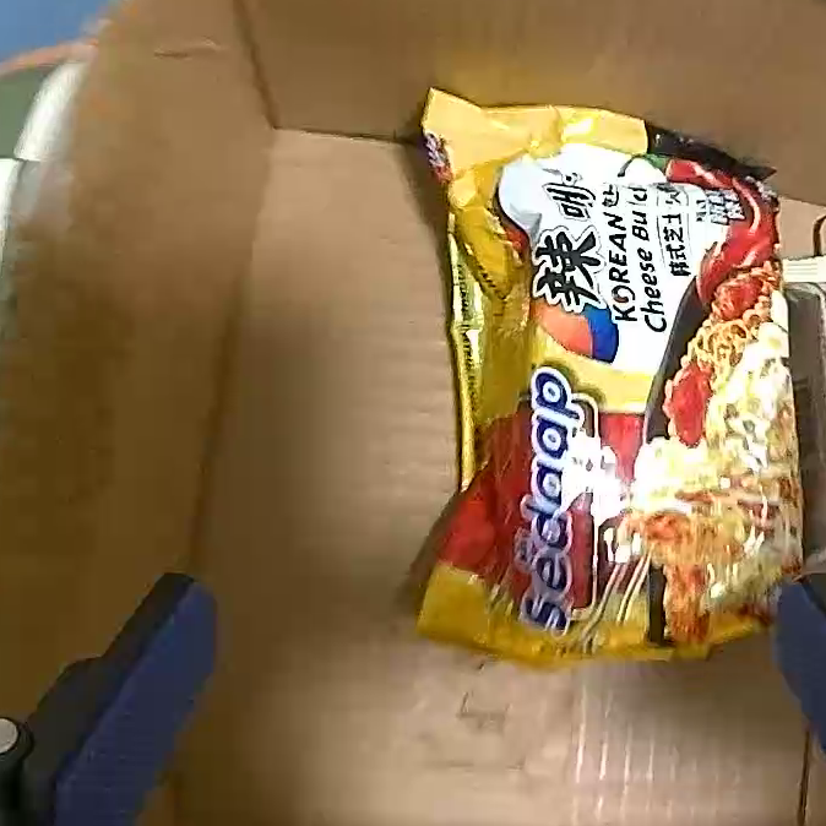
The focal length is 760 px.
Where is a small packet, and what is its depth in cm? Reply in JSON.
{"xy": [626, 517], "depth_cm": 18.9}
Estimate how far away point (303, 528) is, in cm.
21.3
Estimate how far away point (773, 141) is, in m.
0.23
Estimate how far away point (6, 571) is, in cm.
11.2
